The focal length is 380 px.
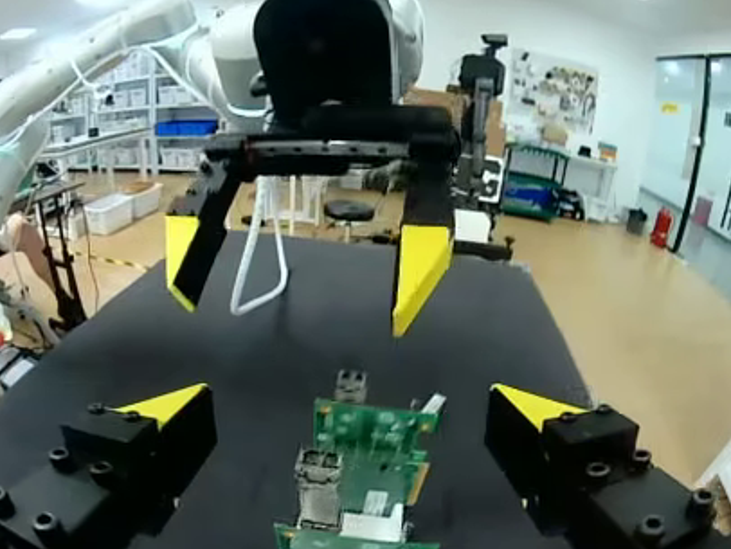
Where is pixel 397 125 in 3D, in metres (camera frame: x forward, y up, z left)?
(0.178, 0.074, -0.016)

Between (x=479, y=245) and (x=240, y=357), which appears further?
(x=479, y=245)

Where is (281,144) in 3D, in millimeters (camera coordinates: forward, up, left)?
(192, 69, 45)

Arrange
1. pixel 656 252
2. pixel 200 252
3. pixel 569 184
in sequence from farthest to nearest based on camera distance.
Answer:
pixel 569 184 → pixel 656 252 → pixel 200 252

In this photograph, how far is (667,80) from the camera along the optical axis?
3.120 meters

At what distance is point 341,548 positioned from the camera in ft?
0.419

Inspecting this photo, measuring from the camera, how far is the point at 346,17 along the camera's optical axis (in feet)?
0.477

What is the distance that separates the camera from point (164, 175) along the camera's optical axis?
4272 millimetres

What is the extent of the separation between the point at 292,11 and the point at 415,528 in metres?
0.350

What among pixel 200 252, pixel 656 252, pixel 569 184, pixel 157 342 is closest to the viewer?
pixel 200 252

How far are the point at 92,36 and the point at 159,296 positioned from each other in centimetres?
49.2

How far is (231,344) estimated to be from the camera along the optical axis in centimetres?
44.5

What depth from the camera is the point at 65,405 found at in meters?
0.297

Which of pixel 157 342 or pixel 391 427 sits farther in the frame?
pixel 157 342

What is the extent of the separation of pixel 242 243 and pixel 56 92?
48.7 centimetres

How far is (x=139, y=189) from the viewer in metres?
3.004

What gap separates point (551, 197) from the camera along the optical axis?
375.5cm

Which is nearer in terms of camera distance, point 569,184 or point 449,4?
point 449,4

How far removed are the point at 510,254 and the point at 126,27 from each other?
8.059ft

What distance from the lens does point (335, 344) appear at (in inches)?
18.43

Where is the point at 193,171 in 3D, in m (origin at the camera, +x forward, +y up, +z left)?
(4.341, 1.278, 2.170)

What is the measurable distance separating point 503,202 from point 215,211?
390.0cm

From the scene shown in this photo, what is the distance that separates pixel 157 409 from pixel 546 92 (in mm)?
4691
